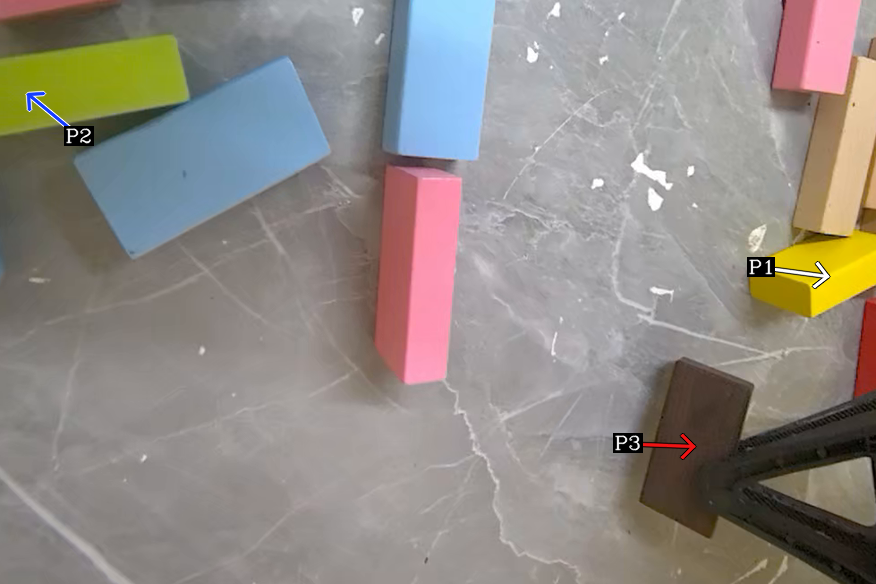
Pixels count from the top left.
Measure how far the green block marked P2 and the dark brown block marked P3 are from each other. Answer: Approx. 0.262 m
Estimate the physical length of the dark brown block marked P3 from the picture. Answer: Approx. 0.063 m
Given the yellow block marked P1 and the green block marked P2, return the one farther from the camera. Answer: The yellow block
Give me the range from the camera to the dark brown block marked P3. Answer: Approx. 0.258 m
